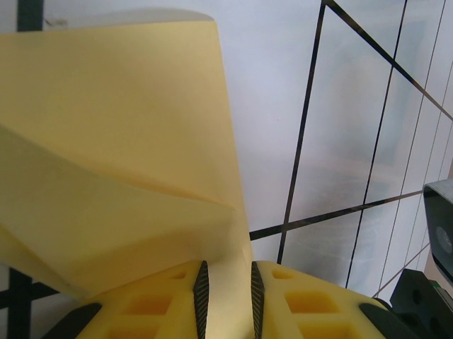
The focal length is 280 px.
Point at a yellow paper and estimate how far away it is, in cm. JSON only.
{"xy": [120, 186], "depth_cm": 6.8}
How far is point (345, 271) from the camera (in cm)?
20.0
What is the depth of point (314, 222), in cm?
14.9
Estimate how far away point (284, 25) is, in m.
0.101
